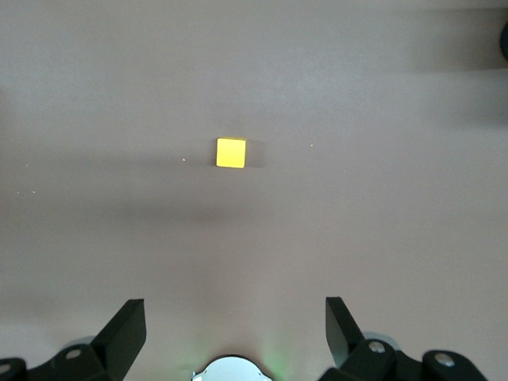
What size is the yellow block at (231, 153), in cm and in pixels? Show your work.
Actual span: about 5.1 cm
Edge pixels: (231, 137), (231, 167)
Apparent span = 167 - 137 = 30 px
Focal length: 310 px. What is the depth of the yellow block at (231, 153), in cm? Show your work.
Depth = focal length * actual span / apparent span = 310 * 5.1 / 30 = 52.7 cm
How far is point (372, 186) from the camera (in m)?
0.600
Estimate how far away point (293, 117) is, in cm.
57.2
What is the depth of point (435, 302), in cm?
66.0
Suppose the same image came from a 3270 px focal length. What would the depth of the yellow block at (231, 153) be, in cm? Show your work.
Depth = focal length * actual span / apparent span = 3270 * 5.1 / 30 = 555.9 cm
